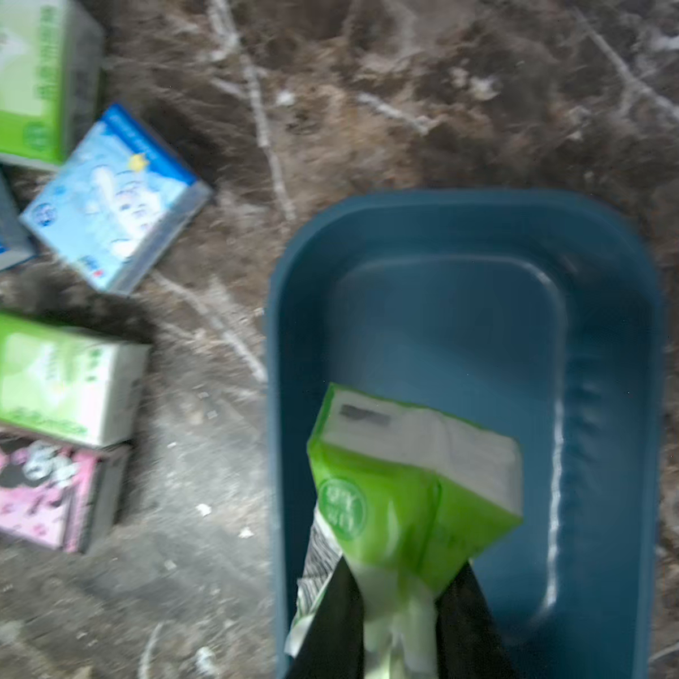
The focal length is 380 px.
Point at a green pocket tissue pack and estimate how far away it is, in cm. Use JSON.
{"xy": [57, 378], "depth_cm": 19.5}
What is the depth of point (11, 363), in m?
0.195
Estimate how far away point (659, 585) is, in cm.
23.3
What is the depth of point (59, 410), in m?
0.198
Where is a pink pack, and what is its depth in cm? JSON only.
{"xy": [38, 489], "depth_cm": 20.2}
